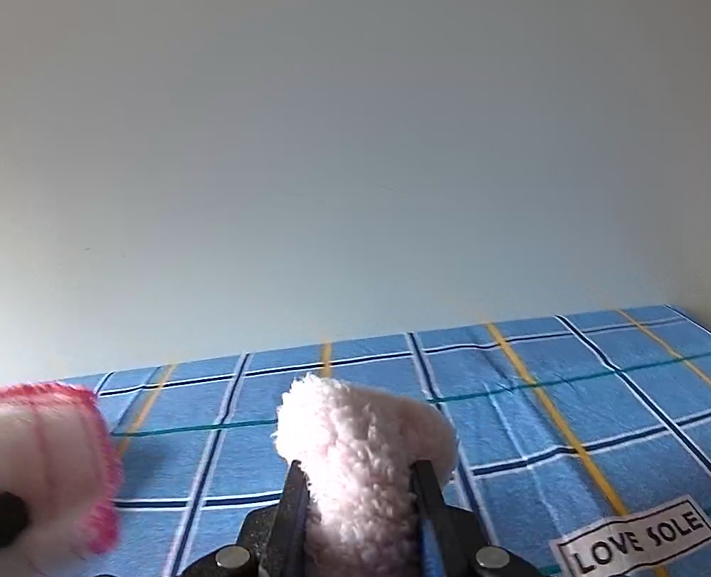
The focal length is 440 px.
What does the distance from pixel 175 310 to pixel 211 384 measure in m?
0.09

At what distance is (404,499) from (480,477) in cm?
15.2

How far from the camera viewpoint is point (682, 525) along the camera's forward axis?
0.15m

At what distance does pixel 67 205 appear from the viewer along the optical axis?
14.31 inches

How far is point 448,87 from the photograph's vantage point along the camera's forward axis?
1.161 feet

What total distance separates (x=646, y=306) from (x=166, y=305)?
1.680 feet

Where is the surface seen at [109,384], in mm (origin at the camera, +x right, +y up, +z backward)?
(-248, -88, -381)

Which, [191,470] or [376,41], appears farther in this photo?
[376,41]

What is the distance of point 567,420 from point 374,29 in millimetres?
346

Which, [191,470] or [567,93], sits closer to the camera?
[191,470]

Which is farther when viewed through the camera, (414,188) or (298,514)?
(414,188)

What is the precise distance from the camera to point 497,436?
9.87 inches

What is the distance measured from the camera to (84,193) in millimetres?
362

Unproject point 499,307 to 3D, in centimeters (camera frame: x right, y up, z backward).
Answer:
(14.2, -1.6, -41.4)

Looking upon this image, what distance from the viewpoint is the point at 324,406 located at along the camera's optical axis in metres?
0.11

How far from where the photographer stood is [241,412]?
0.31m

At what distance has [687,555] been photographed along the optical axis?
0.13 m
